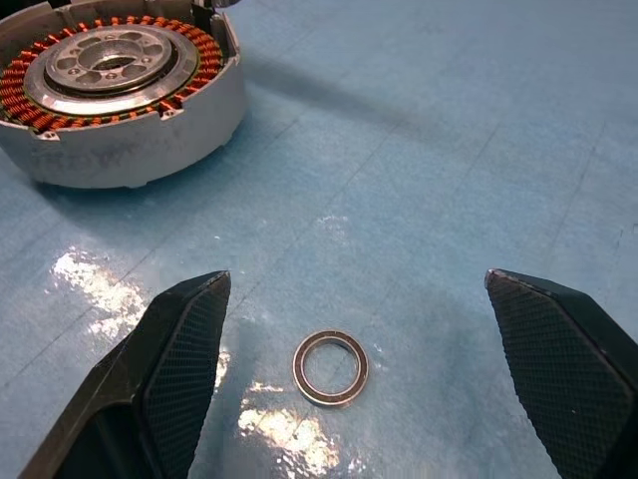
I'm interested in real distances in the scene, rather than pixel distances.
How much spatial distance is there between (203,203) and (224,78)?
1.80 inches

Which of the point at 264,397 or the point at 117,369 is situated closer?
the point at 117,369

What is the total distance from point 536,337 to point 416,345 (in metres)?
0.043

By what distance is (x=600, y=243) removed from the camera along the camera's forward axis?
0.457ft

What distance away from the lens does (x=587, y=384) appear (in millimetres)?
65

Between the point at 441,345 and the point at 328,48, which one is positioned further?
the point at 328,48

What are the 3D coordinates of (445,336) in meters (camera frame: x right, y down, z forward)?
(0.040, 0.030, 0.119)

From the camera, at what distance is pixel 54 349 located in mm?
117

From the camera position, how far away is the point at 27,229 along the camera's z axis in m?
0.143

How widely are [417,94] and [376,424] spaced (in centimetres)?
15.1

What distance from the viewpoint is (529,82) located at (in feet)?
0.643

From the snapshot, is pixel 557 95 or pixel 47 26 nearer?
pixel 47 26

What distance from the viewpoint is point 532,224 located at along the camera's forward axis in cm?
14.5

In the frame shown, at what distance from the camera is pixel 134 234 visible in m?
0.141

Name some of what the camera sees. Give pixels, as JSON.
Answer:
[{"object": "small ring", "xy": [331, 368]}]

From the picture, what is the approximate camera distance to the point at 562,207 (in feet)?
0.490

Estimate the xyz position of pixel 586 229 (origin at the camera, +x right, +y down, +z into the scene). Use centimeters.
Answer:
(10.0, -0.4, 14.3)

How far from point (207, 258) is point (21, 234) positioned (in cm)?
7.1
